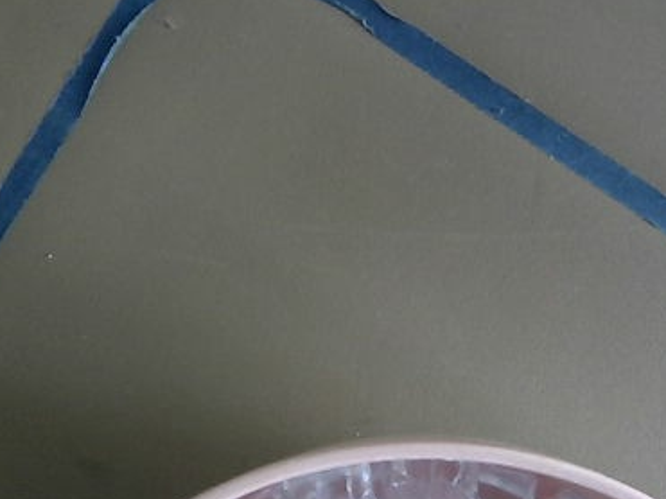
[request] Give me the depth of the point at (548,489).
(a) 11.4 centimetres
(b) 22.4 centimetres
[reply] b
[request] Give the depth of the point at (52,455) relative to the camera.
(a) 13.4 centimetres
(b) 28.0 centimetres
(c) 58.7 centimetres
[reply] b
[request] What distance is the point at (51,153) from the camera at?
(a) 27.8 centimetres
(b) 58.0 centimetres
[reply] a
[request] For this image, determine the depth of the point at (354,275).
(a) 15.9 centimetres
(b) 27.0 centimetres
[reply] b
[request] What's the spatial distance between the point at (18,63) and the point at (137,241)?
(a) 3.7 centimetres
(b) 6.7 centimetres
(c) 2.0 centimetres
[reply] b
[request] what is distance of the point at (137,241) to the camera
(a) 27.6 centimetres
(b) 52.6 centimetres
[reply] a
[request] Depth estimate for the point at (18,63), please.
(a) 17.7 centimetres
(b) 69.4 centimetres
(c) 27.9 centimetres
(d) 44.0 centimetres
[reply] c
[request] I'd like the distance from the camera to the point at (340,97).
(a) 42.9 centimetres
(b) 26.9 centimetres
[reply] b
